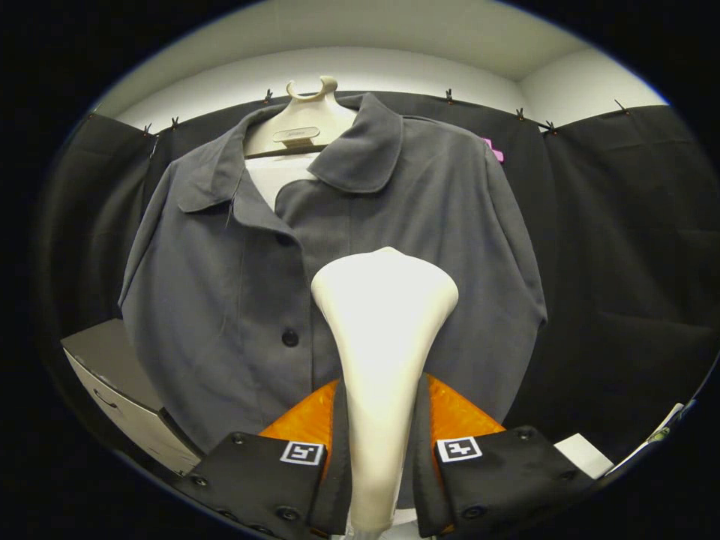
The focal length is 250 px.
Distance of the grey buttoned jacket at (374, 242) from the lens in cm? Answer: Roughly 20.3 cm
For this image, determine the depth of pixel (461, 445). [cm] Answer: Roughly 5.7 cm
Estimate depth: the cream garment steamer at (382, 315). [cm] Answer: Roughly 13.9 cm
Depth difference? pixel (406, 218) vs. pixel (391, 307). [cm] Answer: Roughly 6.1 cm
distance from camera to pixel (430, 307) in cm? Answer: Roughly 14.6 cm
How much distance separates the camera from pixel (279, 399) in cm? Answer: Roughly 19.8 cm
